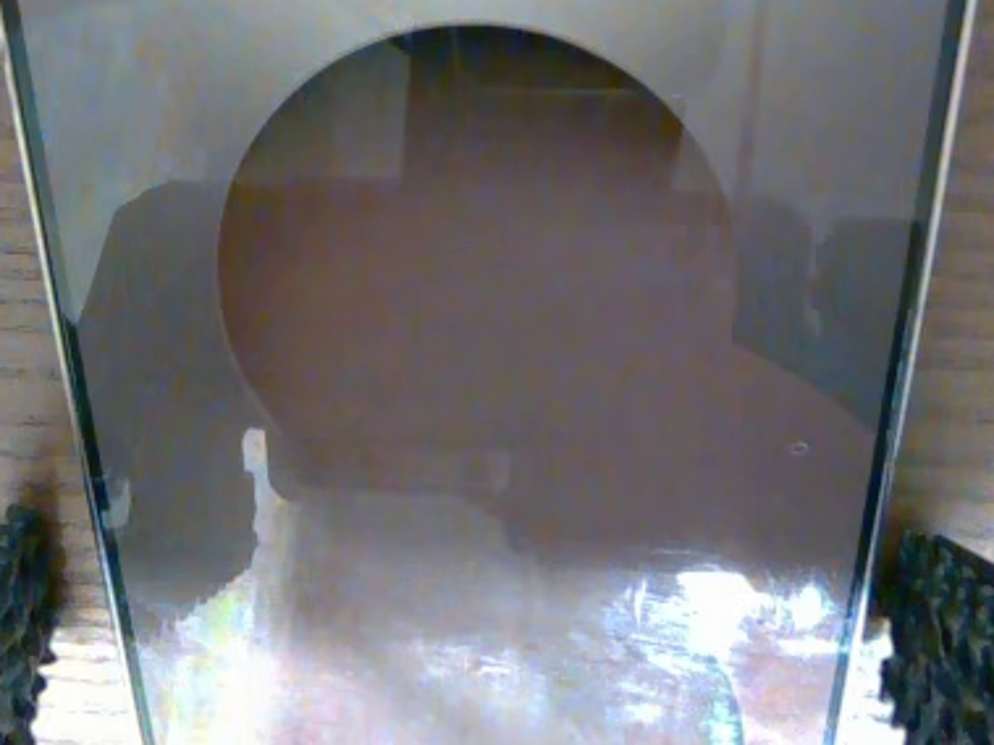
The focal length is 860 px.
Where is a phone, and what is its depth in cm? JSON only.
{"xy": [483, 77], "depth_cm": 7.1}
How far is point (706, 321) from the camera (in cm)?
7.7
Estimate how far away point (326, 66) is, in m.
0.071
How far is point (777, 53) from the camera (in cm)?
7.0
